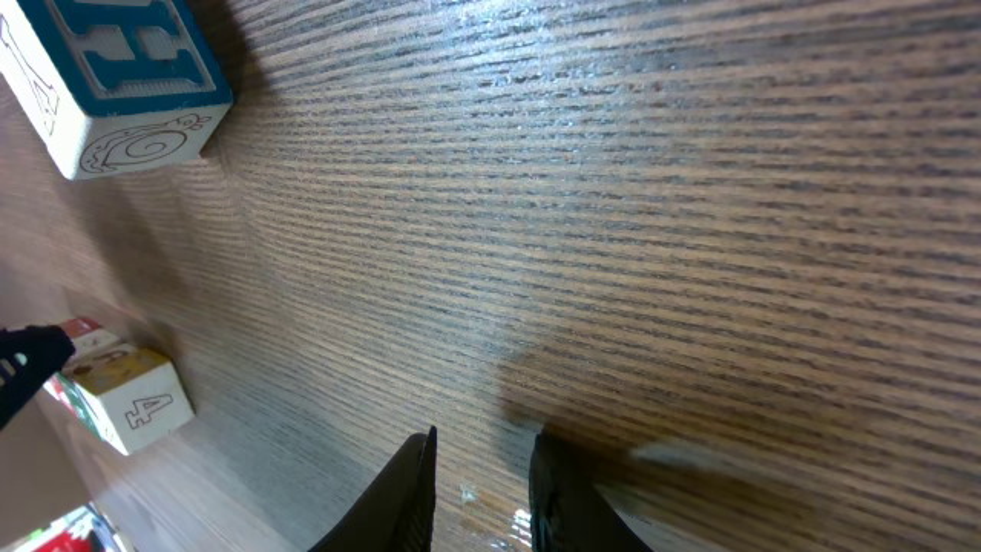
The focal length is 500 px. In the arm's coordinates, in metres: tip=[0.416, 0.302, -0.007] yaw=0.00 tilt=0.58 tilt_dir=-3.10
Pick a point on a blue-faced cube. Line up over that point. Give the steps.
Blue-faced cube: at (117, 83)
Going straight down, the gripper lands at: (506, 432)
Offset right in the image: about -0.076 m
Offset up in the image: about 0.064 m
Image right, in the arm's axes = (cos(yaw), sin(yaw)) = (cos(0.00), sin(0.00)) = (1.000, 0.000)
Image up, in the arm's axes = (-sin(yaw), cos(yaw)) = (0.000, 1.000)
Move = offset right * image right + offset up * image up = -0.076 * (1.000, 0.000) + 0.064 * (0.000, 1.000) = (-0.076, 0.064) m
Goal = tip + move = (0.416, 0.302) + (-0.076, 0.064) = (0.340, 0.366) m
Distance to move = sqrt((-0.076)^2 + 0.064^2) = 0.099 m
Already lined up (within 0.02 m)? 0.099 >= 0.02, so no
